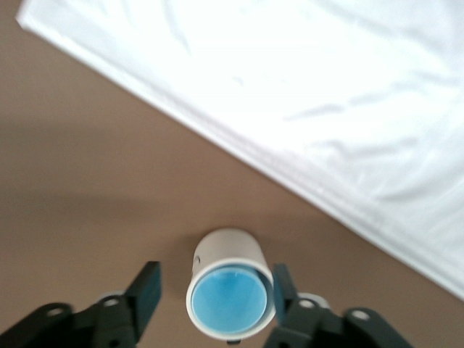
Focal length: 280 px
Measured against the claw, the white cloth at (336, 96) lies right.
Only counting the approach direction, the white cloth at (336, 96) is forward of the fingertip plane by 171 millimeters.
